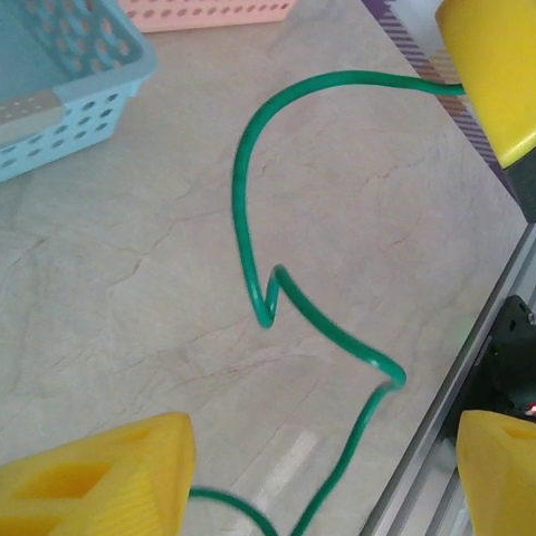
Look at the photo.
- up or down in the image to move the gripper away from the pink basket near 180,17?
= down
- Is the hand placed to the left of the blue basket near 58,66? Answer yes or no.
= No.
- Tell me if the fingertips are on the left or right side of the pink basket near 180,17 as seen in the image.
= right
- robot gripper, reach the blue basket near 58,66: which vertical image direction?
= up
